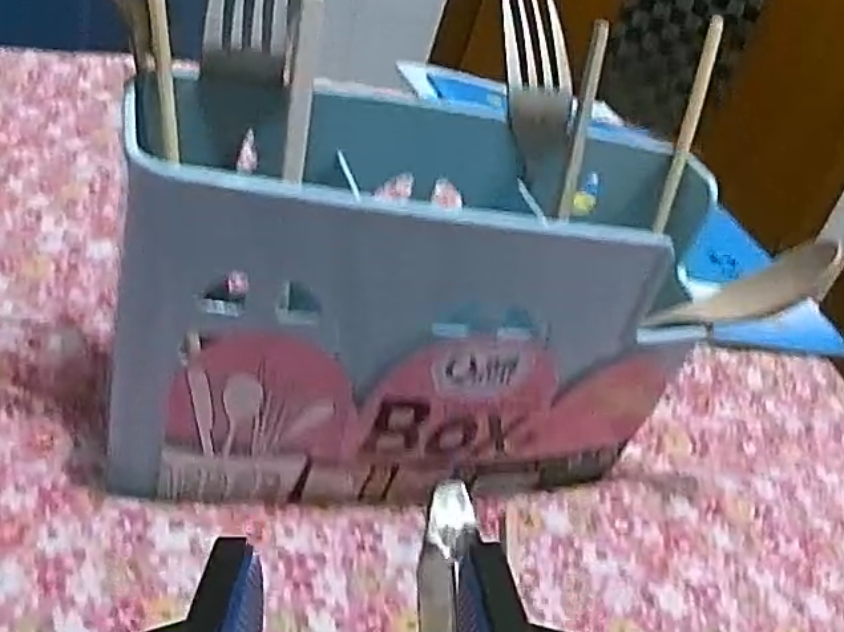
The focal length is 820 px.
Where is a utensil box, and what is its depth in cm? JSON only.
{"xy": [332, 339], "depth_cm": 21.2}
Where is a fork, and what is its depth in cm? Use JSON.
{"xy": [243, 15], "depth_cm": 21.2}
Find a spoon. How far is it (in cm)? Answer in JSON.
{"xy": [806, 267], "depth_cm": 23.8}
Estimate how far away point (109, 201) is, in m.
0.350
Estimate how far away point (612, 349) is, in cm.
24.2
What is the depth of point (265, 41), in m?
0.216
